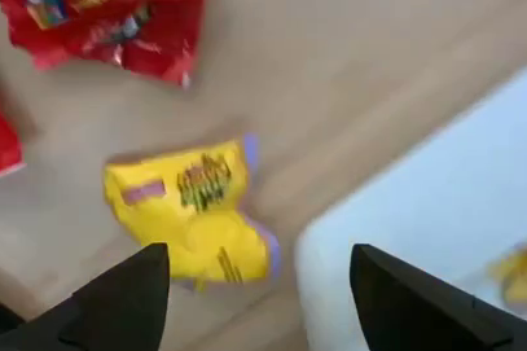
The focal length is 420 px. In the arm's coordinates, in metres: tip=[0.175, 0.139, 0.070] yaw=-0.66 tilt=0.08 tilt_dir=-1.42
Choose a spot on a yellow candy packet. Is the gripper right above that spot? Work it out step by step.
Yellow candy packet: pixel (192, 209)
Going straight down, the gripper lands at: (240, 169)
Offset right in the image ≈ -0.021 m
Offset up in the image ≈ -0.016 m
Image right, in the arm's axes = (cos(yaw), sin(yaw)) = (cos(-0.66), sin(-0.66)) = (0.790, -0.613)
Image up, in the arm's axes = (-sin(yaw), cos(yaw)) = (0.613, 0.790)
Move = offset right · image right + offset up · image up = -0.021 · (0.790, -0.613) + (-0.016) · (0.613, 0.790) = (-0.026, 0.000) m
Goal = tip + move = (0.175, 0.139) + (-0.026, 0.000) = (0.149, 0.139) m
Distance to move = √((-0.026)² + 0.000²) = 0.026 m
Lined up (within 0.02 m)? 0.026 ≥ 0.02, so no
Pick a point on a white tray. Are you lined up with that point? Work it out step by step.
White tray: pixel (495, 189)
Going straight down, the gripper lands at: (240, 169)
Offset right in the image ≈ 0.125 m
Offset up in the image ≈ -0.019 m
Image right, in the arm's axes = (cos(yaw), sin(yaw)) = (cos(-0.66), sin(-0.66)) = (0.790, -0.613)
Image up, in the arm's axes = (-sin(yaw), cos(yaw)) = (0.613, 0.790)
Move = offset right · image right + offset up · image up = 0.125 · (0.790, -0.613) + (-0.019) · (0.613, 0.790) = (0.087, -0.092) m
Goal = tip + move = (0.175, 0.139) + (0.087, -0.092) = (0.262, 0.047) m
Distance to move = √(0.087² + (-0.092)²) = 0.127 m
Lined up (within 0.02 m)? 0.127 ≥ 0.02, so no
